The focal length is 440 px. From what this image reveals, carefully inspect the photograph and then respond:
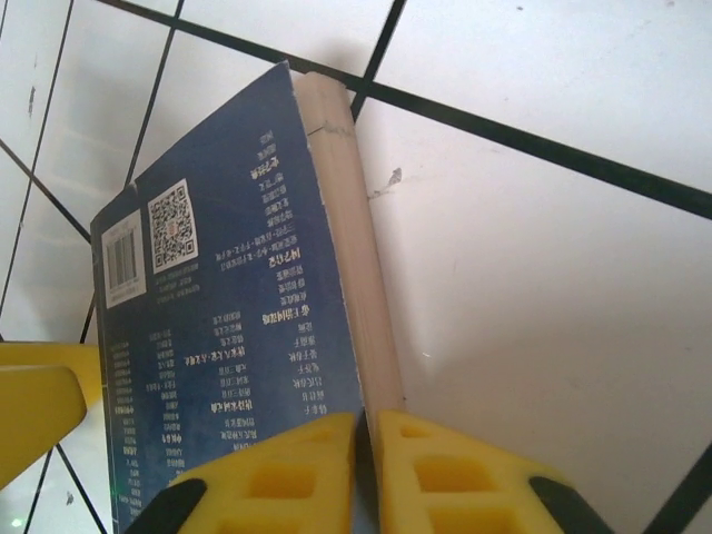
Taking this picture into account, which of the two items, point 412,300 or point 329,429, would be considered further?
point 412,300

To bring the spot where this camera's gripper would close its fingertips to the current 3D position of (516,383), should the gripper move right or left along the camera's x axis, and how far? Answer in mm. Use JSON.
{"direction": "right", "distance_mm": 31}

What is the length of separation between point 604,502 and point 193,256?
0.379ft

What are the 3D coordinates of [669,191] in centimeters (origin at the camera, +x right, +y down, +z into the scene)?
(5.5, -1.4, 7.6)

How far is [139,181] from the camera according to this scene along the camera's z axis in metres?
0.150

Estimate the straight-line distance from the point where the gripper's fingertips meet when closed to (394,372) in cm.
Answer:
1.6

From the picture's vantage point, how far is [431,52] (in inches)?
4.08

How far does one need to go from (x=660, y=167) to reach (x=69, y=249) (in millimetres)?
235

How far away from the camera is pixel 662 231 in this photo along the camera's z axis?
0.077 m

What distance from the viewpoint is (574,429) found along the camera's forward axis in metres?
0.084

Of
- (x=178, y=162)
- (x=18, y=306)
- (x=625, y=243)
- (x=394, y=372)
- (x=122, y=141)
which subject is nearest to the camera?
(x=625, y=243)

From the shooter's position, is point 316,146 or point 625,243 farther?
point 316,146

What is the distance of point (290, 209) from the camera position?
4.12 inches

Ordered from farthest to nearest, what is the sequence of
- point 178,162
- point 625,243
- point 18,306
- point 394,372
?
point 18,306, point 178,162, point 394,372, point 625,243

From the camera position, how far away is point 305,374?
102mm

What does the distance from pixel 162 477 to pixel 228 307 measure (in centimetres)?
6.2

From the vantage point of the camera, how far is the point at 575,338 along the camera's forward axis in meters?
0.084

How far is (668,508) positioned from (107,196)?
21.4 centimetres

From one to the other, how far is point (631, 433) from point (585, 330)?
0.064ft

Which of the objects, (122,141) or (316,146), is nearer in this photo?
(316,146)

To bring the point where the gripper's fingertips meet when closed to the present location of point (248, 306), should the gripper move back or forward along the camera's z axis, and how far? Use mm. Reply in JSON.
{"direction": "forward", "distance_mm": 20}

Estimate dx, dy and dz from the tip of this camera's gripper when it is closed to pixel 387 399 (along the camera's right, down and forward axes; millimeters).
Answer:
(5, -6, 4)

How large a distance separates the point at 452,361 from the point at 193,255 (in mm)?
80

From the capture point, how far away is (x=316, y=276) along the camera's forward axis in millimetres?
101

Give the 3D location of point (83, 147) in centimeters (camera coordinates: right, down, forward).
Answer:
(-12.9, -5.9, 20.7)

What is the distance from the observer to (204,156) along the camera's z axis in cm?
12.5

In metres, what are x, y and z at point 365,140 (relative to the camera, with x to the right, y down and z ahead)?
(0.003, -0.034, 0.114)
